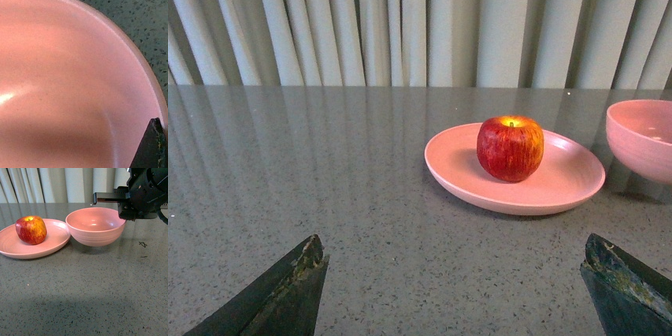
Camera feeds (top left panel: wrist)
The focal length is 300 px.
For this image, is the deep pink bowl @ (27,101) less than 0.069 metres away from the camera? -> No.
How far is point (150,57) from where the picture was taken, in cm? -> 19.0 centimetres.
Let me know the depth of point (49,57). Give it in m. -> 0.149 metres.
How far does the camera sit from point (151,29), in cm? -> 19.5 centimetres.
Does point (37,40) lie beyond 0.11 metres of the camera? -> Yes.
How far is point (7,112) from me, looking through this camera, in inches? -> 6.4 inches.
